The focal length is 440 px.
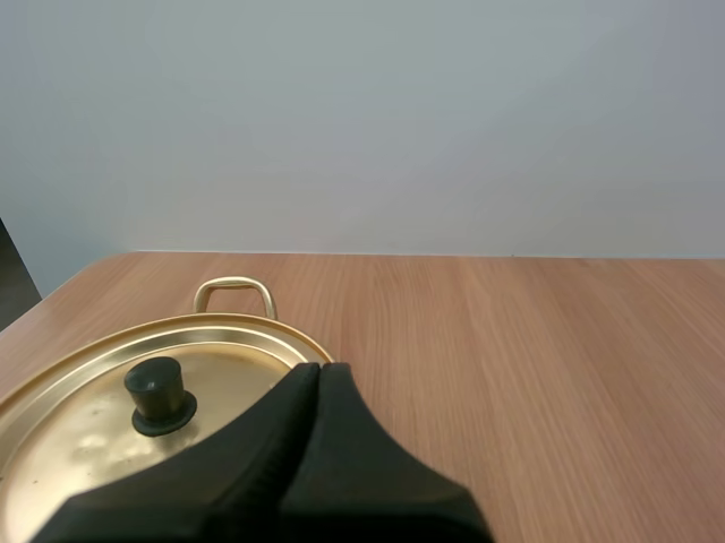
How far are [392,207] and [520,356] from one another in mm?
213

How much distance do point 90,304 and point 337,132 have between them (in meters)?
0.297

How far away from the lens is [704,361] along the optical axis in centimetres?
34.1

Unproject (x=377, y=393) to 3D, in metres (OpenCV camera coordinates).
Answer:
(0.005, 0.089, 0.318)

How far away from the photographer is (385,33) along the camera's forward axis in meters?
0.397

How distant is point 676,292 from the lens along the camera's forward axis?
428mm

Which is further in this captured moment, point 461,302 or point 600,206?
point 600,206

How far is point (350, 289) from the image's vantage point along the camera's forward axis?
0.445 m

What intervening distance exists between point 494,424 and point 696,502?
0.112 metres

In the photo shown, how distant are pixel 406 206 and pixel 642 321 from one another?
0.823 ft

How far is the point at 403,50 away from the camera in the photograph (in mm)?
403

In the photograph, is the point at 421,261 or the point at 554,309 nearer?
the point at 554,309

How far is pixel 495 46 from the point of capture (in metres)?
0.397

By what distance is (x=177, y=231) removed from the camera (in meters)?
0.512

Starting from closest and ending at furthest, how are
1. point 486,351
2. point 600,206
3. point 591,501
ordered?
1. point 591,501
2. point 486,351
3. point 600,206

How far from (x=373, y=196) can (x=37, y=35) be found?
354mm

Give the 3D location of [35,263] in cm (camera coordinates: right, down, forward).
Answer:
(-42.0, -1.0, 54.7)

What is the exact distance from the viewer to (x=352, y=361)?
349 millimetres

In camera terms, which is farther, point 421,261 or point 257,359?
point 421,261

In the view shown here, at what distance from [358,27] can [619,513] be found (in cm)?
41.3

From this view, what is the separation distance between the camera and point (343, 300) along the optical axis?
0.426 m

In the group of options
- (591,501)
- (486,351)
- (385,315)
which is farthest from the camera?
(385,315)

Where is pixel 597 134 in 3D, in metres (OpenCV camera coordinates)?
(0.223, -0.134, 0.429)
